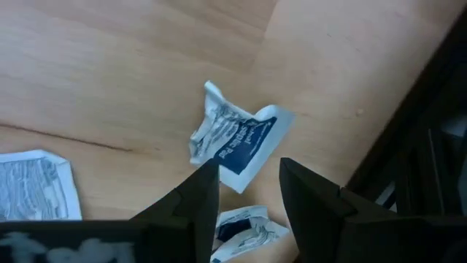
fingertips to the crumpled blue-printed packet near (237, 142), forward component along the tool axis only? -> 0.4 inches.
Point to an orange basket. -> Not in the image.
